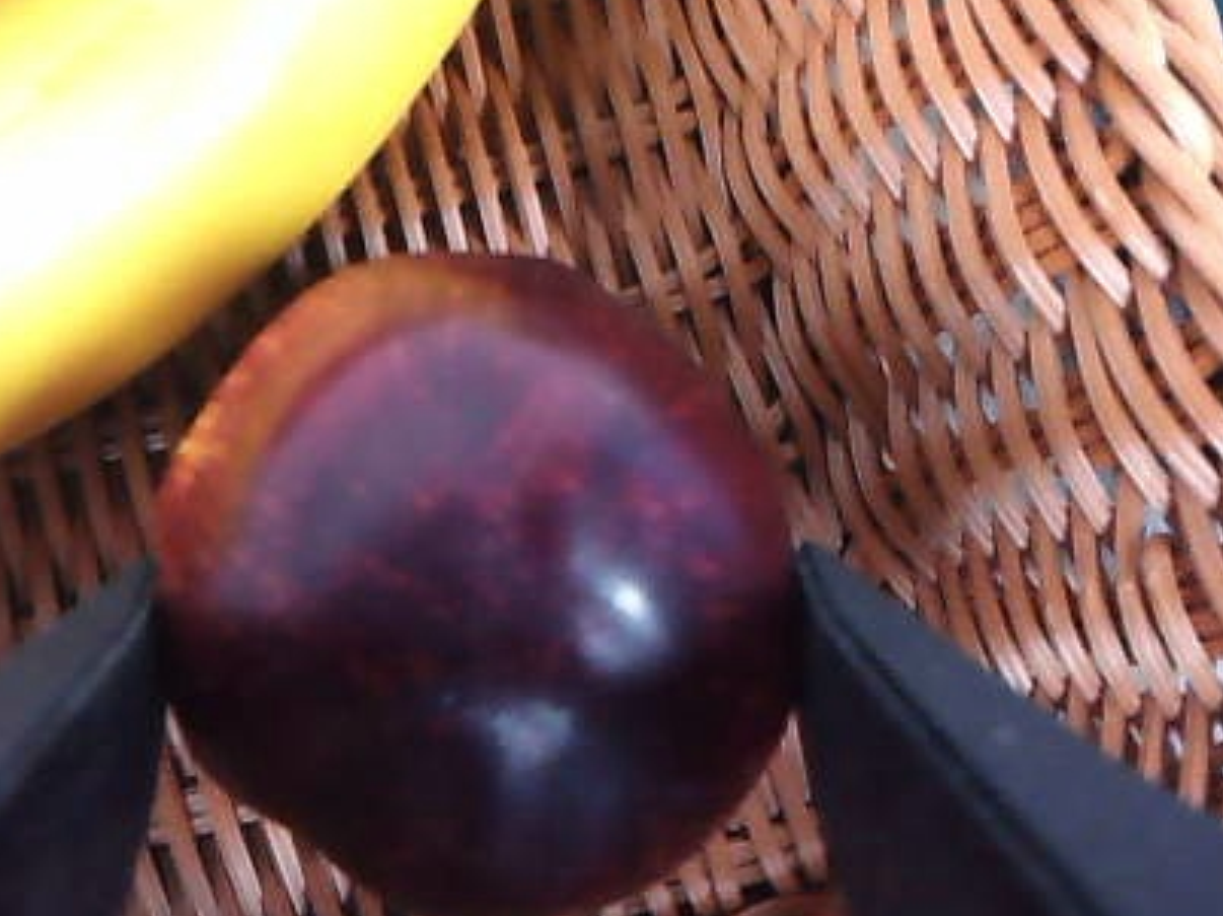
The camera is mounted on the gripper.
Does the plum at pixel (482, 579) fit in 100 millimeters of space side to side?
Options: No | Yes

Yes

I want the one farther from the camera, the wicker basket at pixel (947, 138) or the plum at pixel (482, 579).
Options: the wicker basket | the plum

the wicker basket

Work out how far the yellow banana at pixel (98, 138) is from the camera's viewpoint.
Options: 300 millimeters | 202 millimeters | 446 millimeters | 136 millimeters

136 millimeters

